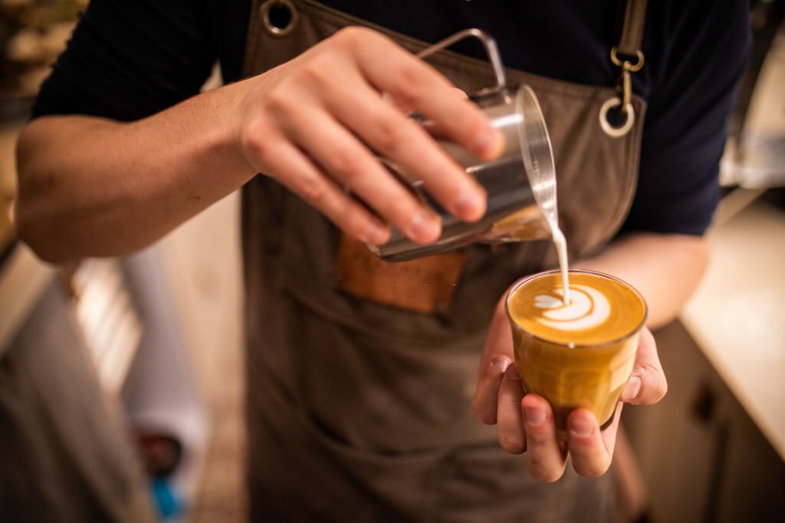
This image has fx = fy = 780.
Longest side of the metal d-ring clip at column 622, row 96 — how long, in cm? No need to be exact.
Maybe 6cm.

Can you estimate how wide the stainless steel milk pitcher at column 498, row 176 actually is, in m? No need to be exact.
0.09m wide.

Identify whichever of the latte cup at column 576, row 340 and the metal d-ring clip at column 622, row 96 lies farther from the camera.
That's the metal d-ring clip.

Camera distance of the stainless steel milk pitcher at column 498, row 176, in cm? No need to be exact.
Looks like 38cm.

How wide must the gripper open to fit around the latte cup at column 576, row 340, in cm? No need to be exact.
9cm

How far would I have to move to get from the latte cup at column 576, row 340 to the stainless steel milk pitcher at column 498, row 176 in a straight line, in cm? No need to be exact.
10cm or so.

